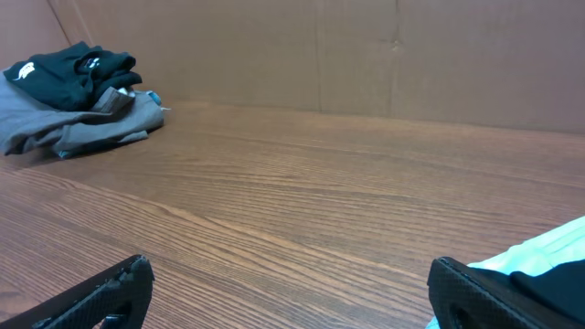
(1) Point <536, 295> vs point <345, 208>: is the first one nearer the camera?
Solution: yes
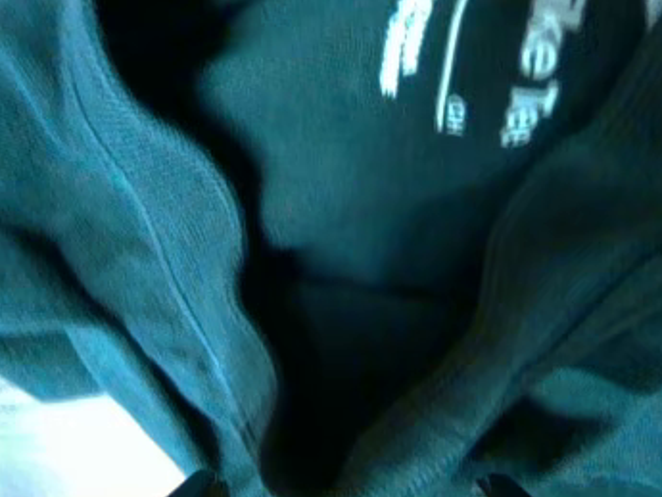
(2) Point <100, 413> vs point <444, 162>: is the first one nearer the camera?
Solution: no
